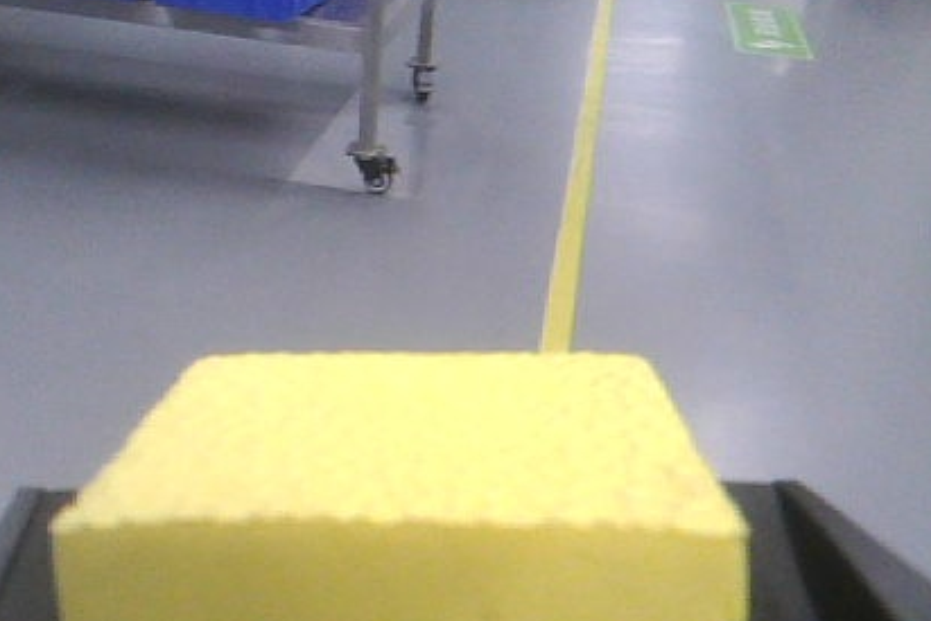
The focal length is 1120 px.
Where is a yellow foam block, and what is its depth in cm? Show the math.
Location: (380, 592)
Edges: (59, 595), (744, 595)
Span in the image = 744 − 59 = 685 px
Actual span ≈ 4.9 cm
Distance from the camera = focal length × actual span / span in the image = 1120 × 4.9 / 685 = 8.0 cm
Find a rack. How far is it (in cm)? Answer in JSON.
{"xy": [355, 23], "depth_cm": 246.8}
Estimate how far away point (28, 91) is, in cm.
296.4
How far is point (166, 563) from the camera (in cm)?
7.8
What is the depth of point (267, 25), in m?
2.373
